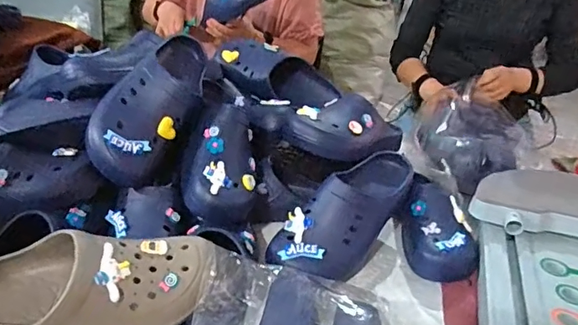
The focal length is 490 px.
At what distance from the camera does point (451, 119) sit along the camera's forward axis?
1.034 meters

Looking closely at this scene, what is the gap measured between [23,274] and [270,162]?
40.3 centimetres

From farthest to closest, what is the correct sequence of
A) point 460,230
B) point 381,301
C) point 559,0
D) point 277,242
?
point 559,0, point 460,230, point 277,242, point 381,301

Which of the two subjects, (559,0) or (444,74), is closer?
(559,0)

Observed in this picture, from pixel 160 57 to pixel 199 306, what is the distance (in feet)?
1.429

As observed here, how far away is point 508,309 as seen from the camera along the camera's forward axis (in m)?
0.621

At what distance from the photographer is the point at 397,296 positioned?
714 millimetres

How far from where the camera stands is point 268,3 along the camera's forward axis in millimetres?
1437

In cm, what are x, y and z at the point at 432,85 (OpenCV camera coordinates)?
(37.0, -19.7, 126.7)

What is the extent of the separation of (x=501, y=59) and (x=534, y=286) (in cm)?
87.2

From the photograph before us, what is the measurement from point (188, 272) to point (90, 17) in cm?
160.0

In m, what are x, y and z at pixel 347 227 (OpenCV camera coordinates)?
(0.085, 0.095, 0.721)

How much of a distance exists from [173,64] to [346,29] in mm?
2194

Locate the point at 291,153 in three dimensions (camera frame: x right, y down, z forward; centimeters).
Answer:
(0.4, -1.6, 88.3)

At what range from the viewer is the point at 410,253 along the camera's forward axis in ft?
2.593

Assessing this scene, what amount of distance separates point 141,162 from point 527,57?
1.091 m

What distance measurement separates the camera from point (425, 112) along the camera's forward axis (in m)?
1.174

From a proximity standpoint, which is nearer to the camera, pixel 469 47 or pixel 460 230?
pixel 460 230

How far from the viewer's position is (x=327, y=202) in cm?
73.6

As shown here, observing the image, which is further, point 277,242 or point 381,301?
point 277,242

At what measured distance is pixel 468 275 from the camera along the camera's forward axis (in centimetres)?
77.6

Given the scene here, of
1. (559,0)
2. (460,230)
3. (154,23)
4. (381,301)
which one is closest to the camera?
(381,301)

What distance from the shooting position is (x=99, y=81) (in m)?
0.747
